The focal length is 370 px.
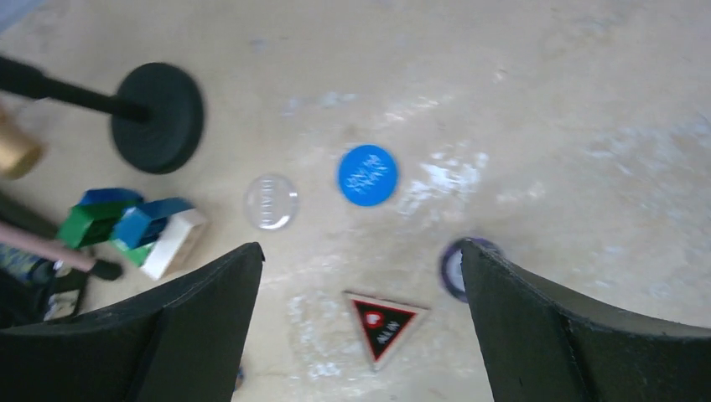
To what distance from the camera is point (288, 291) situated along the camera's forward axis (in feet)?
1.051

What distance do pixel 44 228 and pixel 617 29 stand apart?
1.836 ft

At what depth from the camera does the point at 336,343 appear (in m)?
0.307

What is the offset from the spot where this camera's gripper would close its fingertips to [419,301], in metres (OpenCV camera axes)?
(0.047, 0.050, 0.139)

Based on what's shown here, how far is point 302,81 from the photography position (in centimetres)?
31.9

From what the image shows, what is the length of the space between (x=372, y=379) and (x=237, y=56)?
0.312 metres

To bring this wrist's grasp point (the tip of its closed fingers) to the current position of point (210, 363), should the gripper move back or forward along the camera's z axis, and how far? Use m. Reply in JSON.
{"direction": "back", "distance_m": 0.047}

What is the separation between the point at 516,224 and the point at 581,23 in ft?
0.489

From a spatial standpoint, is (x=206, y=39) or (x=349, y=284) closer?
(x=349, y=284)

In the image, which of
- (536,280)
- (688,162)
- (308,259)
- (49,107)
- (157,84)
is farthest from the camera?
(49,107)

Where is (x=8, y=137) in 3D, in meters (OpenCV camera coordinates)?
(-0.177, -0.034, 0.181)

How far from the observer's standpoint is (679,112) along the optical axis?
0.782 ft

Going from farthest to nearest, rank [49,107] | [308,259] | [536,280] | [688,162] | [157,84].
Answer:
[49,107] → [157,84] → [308,259] → [688,162] → [536,280]

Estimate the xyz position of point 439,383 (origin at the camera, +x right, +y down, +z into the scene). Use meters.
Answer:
(0.060, 0.138, 0.282)

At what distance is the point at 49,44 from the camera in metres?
0.413

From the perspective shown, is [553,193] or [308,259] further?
[308,259]

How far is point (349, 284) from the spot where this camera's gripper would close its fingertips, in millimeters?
161

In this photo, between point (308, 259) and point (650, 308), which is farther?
point (308, 259)

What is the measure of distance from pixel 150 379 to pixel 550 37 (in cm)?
30.4

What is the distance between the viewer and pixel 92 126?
39.2cm

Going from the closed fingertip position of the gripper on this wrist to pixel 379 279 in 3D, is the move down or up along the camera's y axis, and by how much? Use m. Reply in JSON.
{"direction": "down", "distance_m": 0.033}

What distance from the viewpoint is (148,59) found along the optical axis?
0.370 m

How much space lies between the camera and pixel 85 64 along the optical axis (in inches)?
15.61

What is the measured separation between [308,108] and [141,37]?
0.694 feet

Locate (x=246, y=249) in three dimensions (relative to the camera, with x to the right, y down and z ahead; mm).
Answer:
(-42, 16, 132)

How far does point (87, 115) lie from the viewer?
39.4 centimetres

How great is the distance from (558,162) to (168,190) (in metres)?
0.348
